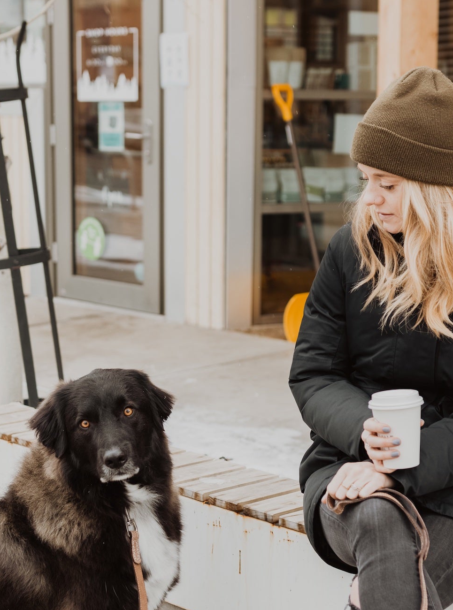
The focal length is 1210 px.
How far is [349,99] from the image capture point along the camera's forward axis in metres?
8.14

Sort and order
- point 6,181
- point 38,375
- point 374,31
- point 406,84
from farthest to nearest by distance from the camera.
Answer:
point 374,31 → point 38,375 → point 6,181 → point 406,84

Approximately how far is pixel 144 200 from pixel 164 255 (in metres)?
0.41

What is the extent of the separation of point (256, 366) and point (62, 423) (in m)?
4.09

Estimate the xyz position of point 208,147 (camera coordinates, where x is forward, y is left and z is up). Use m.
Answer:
(7.81, 0.11, 1.01)

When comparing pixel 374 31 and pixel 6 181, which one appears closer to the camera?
pixel 6 181

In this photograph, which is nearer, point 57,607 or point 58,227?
point 57,607

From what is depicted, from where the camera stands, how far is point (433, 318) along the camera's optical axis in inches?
95.4

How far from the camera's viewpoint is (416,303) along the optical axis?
8.04ft

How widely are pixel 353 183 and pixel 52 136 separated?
2.30 metres

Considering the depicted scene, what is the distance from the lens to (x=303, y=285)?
27.0ft

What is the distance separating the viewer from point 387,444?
2238 mm

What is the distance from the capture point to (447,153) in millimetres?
2457

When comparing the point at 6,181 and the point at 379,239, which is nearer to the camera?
the point at 379,239

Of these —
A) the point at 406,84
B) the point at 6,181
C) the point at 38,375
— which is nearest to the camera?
the point at 406,84

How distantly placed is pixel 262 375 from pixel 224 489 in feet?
11.0

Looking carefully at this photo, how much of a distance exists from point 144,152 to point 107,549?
587 centimetres

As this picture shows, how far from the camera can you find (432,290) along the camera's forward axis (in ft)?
8.02

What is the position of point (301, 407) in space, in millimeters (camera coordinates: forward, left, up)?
(2663, -165, -228)

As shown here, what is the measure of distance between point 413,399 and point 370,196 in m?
0.51

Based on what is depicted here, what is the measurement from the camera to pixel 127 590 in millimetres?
2620

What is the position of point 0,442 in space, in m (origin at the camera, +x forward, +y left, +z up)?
(3.61, 0.68, -0.41)

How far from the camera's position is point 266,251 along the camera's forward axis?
26.3ft
